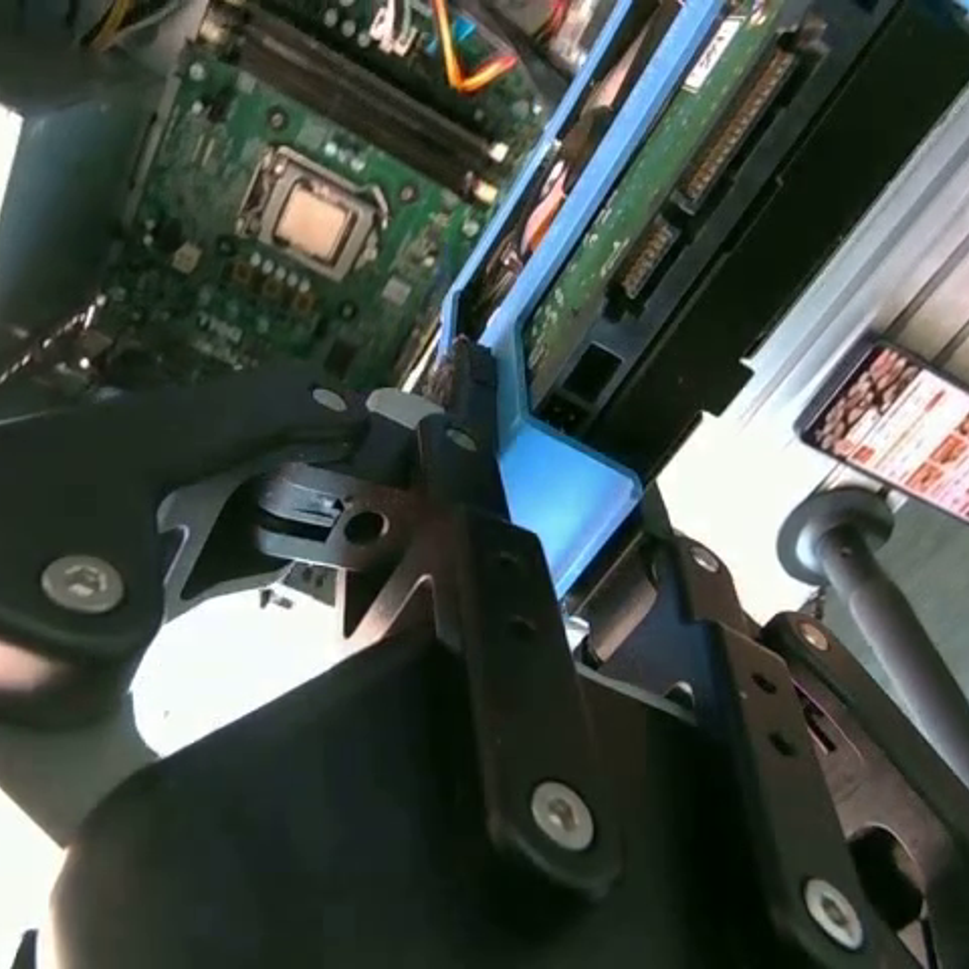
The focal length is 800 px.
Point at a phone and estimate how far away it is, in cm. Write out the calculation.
Pixel: (895, 418)
Opposite edges: (895, 488), (955, 383)
Size in pixels = √((955 − 895)² + (488 − 383)²) = 121 px
Actual size ≈ 7.6 cm
Depth = focal length × actual size / size in pixels = 800 × 7.6 / 121 = 50.2 cm
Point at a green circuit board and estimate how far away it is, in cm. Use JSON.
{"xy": [279, 237], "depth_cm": 43.3}
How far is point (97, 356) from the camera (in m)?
0.44
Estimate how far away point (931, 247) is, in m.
0.46
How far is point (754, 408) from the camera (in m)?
0.51
